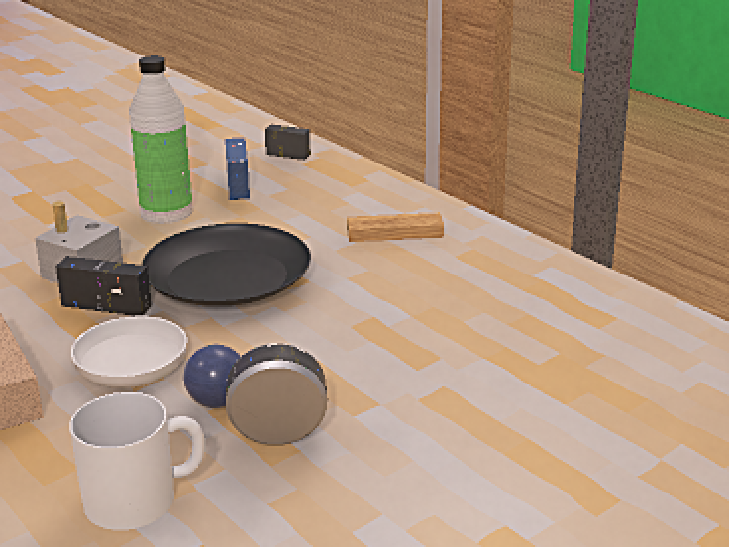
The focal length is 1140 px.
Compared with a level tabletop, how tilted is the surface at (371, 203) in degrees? About 0°.
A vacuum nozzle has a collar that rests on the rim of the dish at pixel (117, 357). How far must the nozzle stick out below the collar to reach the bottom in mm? About 15 mm.
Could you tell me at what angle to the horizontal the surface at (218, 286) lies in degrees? About 0°.
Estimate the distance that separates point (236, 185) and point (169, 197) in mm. About 98 mm.
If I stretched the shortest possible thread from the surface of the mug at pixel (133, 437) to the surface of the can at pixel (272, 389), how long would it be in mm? About 45 mm.
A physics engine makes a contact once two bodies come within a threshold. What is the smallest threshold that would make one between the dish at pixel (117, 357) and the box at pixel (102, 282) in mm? About 30 mm.
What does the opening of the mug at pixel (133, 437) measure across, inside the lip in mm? About 70 mm.
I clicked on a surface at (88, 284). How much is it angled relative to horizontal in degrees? About 90°.
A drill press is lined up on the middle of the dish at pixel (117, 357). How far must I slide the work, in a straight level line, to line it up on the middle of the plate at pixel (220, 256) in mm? About 180 mm.
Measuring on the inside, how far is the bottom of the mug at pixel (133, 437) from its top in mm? About 74 mm.
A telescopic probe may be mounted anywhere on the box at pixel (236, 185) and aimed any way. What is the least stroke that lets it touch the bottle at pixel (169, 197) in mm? About 48 mm.
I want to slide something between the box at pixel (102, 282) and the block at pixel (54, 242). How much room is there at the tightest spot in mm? About 14 mm.
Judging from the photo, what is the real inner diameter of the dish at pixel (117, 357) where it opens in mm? About 104 mm.
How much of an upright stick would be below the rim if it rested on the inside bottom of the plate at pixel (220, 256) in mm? About 20 mm.
